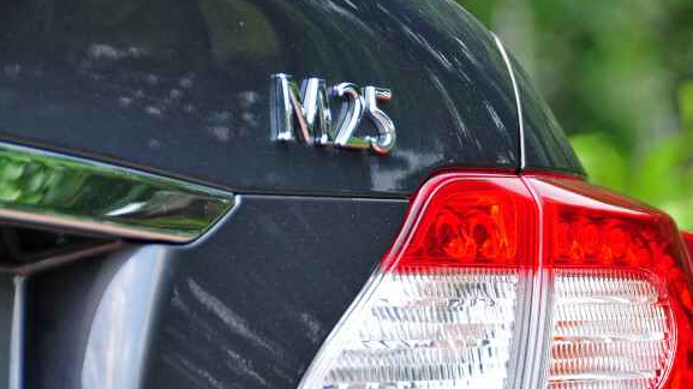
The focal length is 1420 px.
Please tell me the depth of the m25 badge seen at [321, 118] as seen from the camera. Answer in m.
0.965
